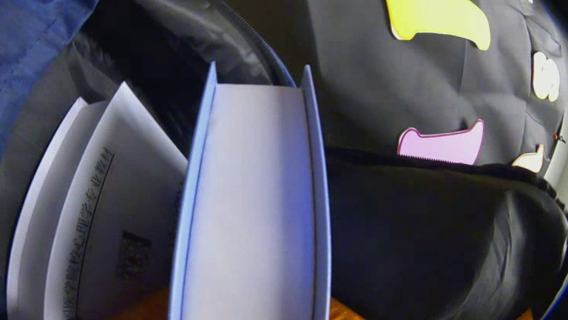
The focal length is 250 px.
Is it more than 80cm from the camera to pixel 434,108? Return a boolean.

False

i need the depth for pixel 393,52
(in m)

0.393

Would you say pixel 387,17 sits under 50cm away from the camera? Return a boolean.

True

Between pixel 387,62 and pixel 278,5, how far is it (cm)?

22.7

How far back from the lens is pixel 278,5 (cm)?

33.6

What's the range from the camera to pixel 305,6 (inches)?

13.2

